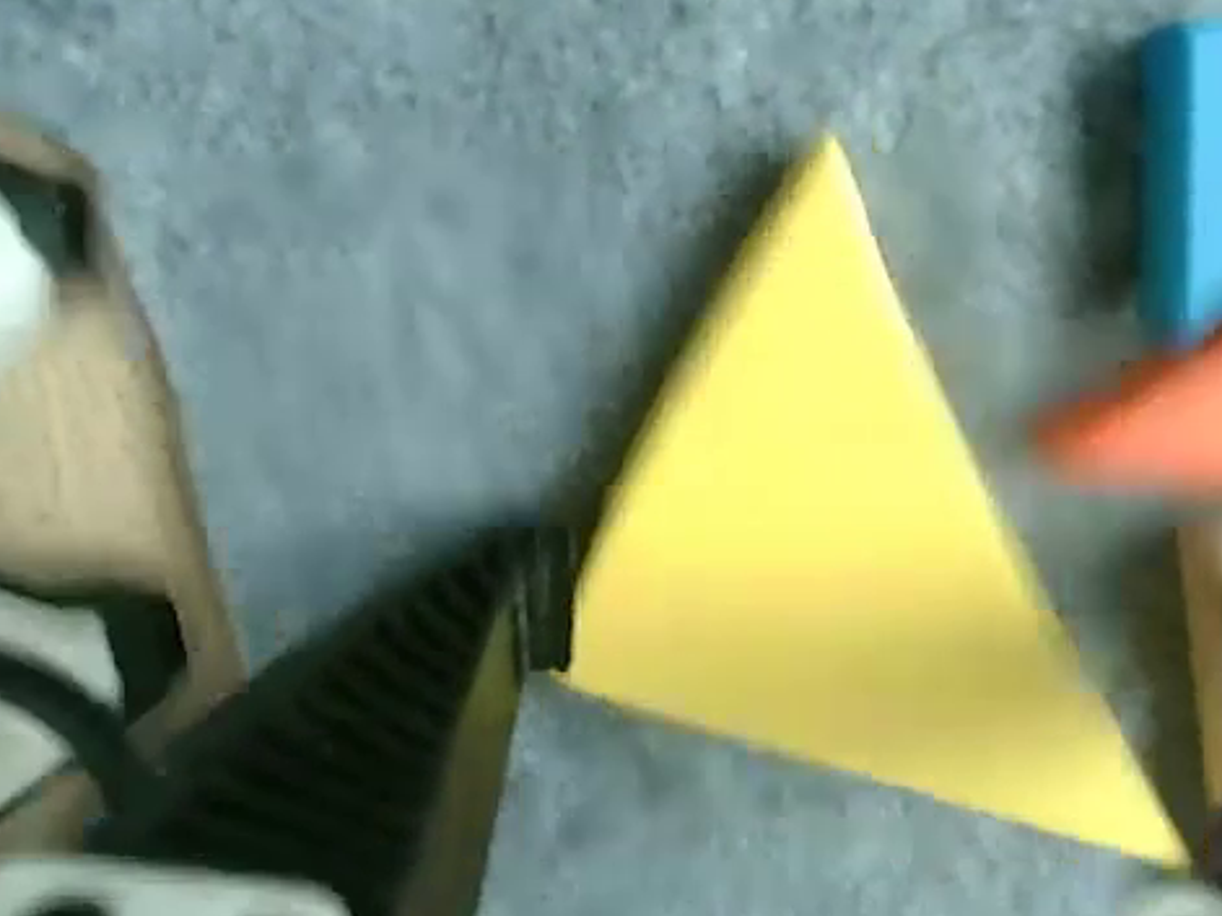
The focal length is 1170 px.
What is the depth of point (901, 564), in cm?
11.0
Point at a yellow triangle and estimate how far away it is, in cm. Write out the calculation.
Position in the image: (810, 590)
Endpoints: (610, 697), (992, 509)
Size in pixels = sqrt((992 - 610)**2 + (697 - 509)**2) = 426 px
Real size ~ 4.1 cm
Depth = focal length * real size / size in pixels = 1170 * 4.1 / 426 = 11.3 cm
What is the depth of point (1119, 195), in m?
0.103
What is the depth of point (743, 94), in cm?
10.1
